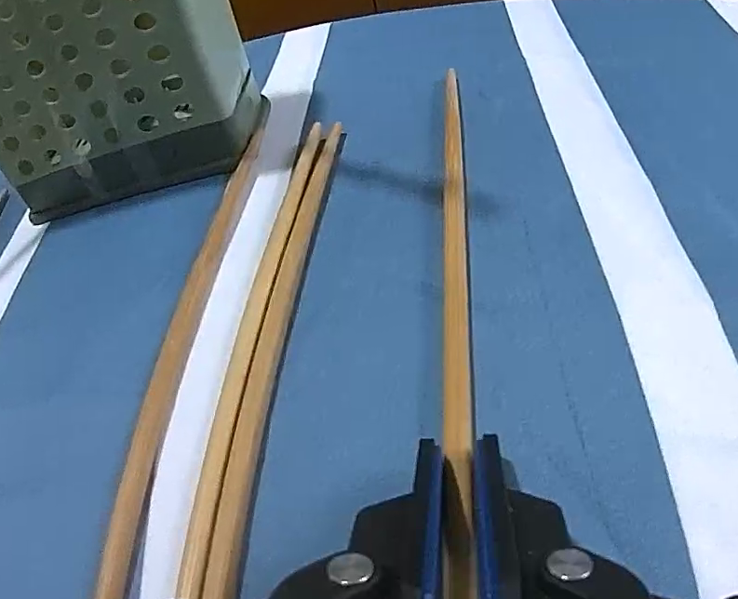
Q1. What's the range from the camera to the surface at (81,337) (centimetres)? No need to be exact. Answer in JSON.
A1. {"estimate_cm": 19}

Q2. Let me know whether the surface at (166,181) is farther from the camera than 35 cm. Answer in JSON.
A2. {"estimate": false}

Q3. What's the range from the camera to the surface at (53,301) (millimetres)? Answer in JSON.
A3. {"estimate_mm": 211}

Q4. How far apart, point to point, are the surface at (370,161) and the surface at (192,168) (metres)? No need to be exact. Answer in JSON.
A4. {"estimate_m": 0.08}

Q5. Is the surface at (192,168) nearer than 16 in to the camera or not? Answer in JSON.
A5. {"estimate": true}

